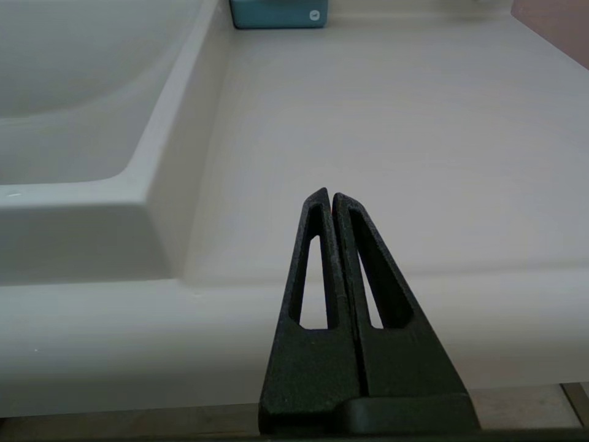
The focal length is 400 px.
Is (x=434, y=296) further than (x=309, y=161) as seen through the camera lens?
No

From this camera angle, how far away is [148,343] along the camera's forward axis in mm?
185

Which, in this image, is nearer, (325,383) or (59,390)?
(325,383)

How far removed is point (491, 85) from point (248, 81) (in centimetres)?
22.6

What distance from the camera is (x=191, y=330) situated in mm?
185

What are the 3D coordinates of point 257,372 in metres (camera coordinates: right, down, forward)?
(-0.018, 0.073, 0.190)

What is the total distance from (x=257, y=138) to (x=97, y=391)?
19.8 cm

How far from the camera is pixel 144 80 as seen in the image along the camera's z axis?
428 millimetres

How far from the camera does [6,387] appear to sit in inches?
7.36

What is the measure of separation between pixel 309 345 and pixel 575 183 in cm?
27.0

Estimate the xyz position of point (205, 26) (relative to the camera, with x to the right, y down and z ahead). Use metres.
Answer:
(-0.076, -0.166, 0.337)

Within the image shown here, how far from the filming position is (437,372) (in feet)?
0.232

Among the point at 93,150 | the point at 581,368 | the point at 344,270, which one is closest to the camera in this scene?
the point at 344,270

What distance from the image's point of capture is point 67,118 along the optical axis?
44.1 centimetres

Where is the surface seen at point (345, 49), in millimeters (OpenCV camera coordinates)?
(55, -185, 423)

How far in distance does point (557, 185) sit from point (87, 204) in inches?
11.13

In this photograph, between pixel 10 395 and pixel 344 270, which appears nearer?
pixel 344 270

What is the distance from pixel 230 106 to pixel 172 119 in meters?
0.120

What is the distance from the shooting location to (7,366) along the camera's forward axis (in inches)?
7.19

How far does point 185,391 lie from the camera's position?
19.8 centimetres

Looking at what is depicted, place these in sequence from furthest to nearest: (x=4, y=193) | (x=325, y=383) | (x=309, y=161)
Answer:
(x=309, y=161) → (x=4, y=193) → (x=325, y=383)

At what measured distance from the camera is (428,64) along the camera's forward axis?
1.288 ft

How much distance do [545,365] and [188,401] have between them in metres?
0.188
